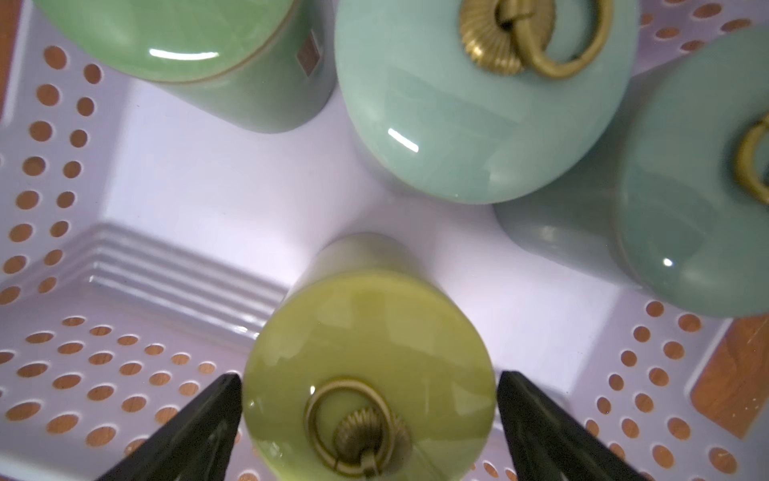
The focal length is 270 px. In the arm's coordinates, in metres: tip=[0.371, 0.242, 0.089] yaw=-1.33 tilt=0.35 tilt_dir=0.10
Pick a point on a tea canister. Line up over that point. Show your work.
Tea canister: pixel (655, 216)
Spot straight below the gripper: (374, 390)
Error right in the image ≈ 0.078 m
Error up in the image ≈ 0.058 m
Image right, in the arm's axes = (cos(yaw), sin(yaw)) = (cos(-1.33), sin(-1.33)) = (0.238, -0.971)
Image up, in the arm's axes = (-sin(yaw), cos(yaw)) = (0.971, 0.238)
Move = error right × image right + error up × image up = 0.078 × (0.238, -0.971) + 0.058 × (0.971, 0.238) = (0.075, -0.062) m
New position = tip + move = (0.371, 0.242) + (0.075, -0.062) = (0.446, 0.180) m
Length of the move = √(0.075² + (-0.062)²) = 0.097 m
Lined up already (within 0.02 m)? 0.097 ≥ 0.02, so no
